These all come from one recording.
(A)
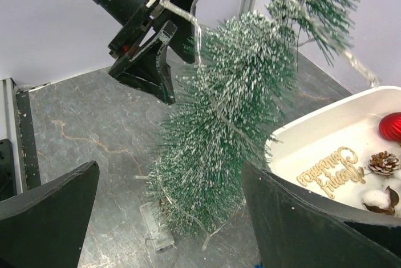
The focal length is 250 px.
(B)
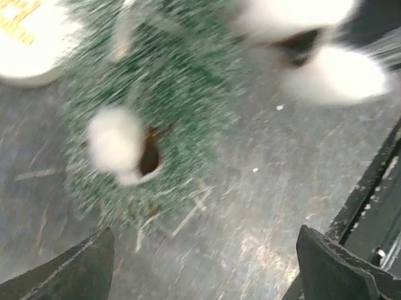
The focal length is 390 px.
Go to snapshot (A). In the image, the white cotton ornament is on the right.
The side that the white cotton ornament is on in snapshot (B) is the left.
